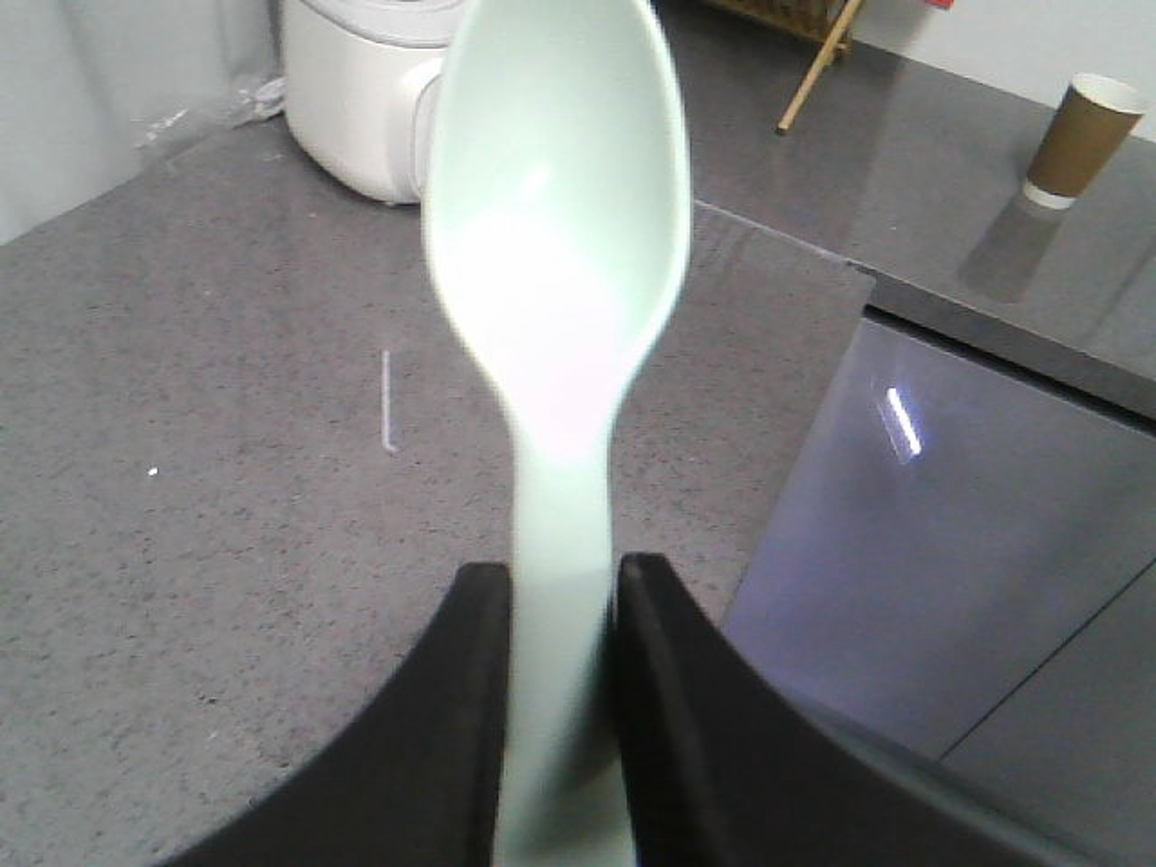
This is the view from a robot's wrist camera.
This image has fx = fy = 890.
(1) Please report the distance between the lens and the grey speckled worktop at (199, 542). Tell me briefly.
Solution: About 550 millimeters.
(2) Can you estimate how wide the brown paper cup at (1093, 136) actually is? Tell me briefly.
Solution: Best guess: 71 millimeters.
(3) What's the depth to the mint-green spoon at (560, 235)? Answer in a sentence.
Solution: The camera is 159 millimeters from the mint-green spoon at (560, 235).
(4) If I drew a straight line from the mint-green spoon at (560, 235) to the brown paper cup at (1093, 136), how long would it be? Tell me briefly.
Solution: Close to 1013 millimeters.
